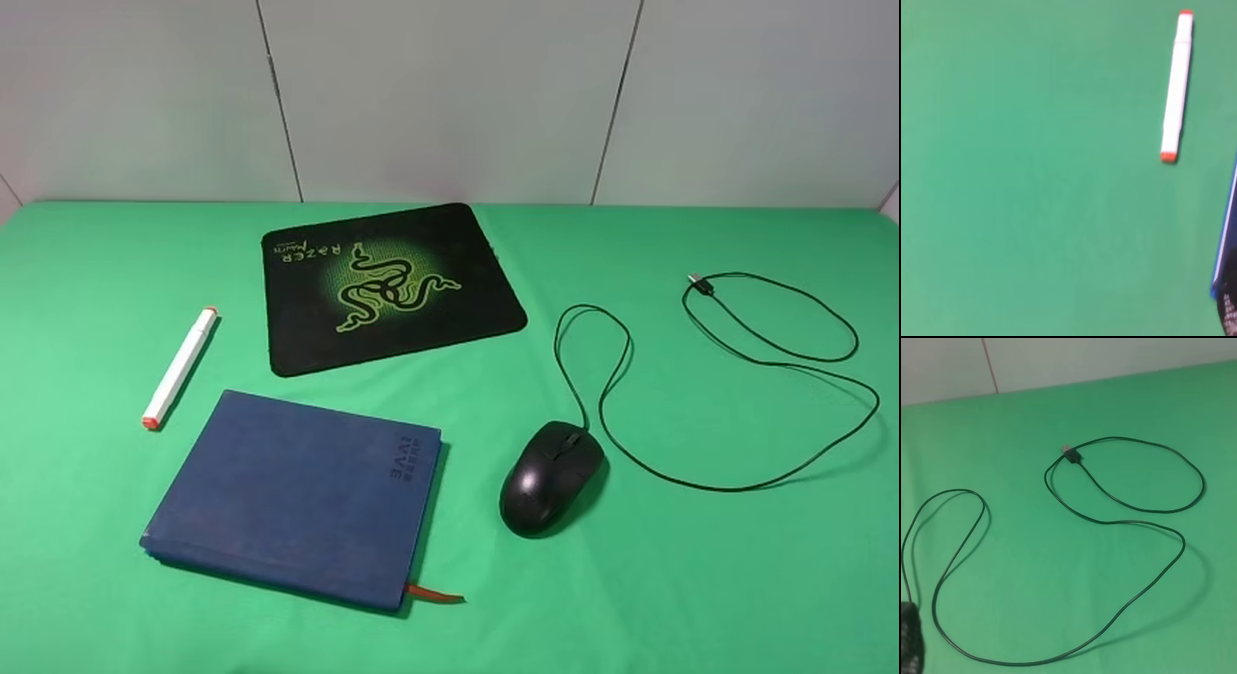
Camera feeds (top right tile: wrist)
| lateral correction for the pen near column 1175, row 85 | Right. |
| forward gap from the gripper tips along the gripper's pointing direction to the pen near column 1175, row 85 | 12.4 in. |
